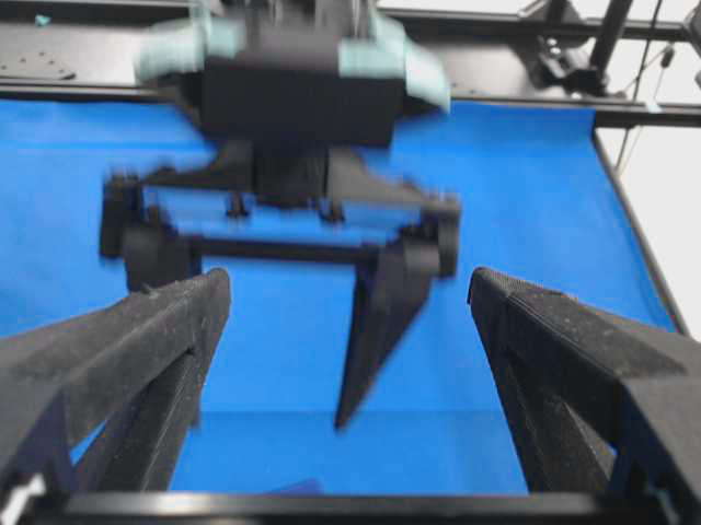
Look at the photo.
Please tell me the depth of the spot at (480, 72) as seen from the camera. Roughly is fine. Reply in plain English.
Approximately 724 mm.

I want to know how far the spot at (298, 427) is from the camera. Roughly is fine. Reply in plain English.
The depth is 437 mm.

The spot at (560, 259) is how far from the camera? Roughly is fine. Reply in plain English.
551 mm, roughly.

